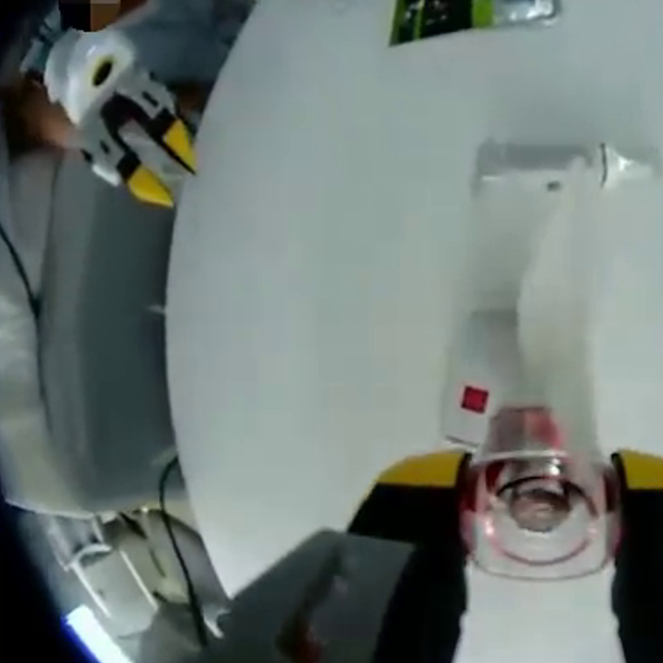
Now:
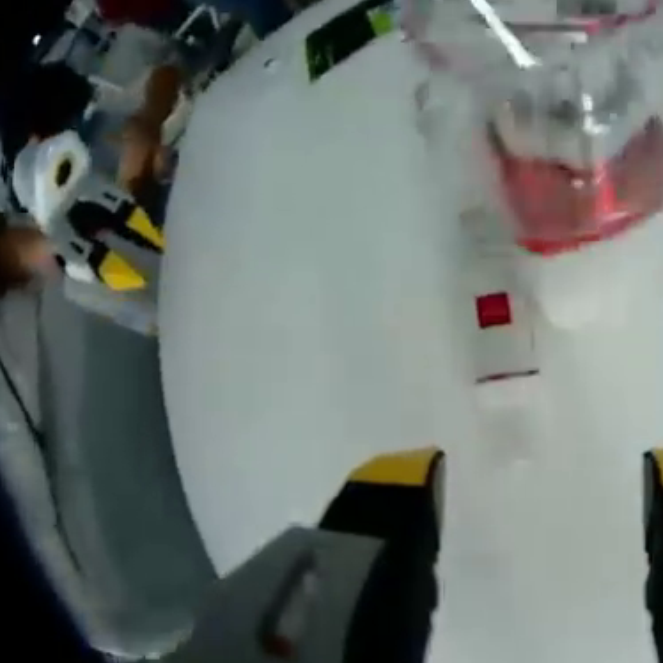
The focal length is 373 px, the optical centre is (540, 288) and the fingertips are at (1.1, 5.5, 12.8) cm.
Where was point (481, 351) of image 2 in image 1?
[455, 415]
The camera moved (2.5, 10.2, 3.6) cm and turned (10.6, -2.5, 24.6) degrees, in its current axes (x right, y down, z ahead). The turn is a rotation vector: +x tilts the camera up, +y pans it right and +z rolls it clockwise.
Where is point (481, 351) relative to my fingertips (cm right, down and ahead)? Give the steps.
In image 1: (455, 415)
Lens distortion: small
With the camera's turn undone = (455, 415) rotated by (-10.6, 2.5, -24.6) degrees = (545, 519)
Shift in y = 519 - 351 = 168 px
Pixels from centre = 519 - 288 = 231 px
Depth = (focal length * move down - pixels from centre * move ahead) / shift = (373 * 10.2 - 231 * 3.6) / 168 = (3804.6 - 831.6) / 168 = 2973 / 168 = 17.7 cm
Right of the camera = (x - centre x) * depth / focal length = (481 - 540) * 17.7 / 373 = -2.8 cm
Down from the camera = (y - centre y) * depth / focal length = (351 - 288) * 17.7 / 373 = 3.0 cm
Offset = (right, down, depth) - fingertips = (-2.8, 3.0, 17.7) - (1.1, 5.5, 12.8) = (-3.9, -2.5, 4.9) cm
Is that point where the fingertips would close? no
